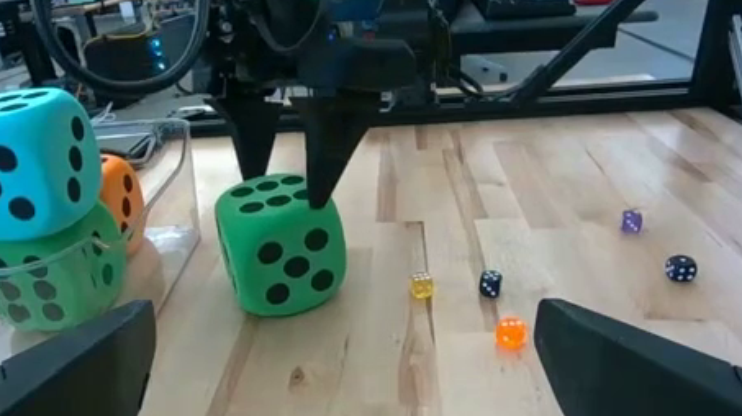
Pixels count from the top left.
Say which of the orange-red die at <122, 187> and the teal die at <2, 164> is closer to the gripper's fingertips.
Answer: the teal die
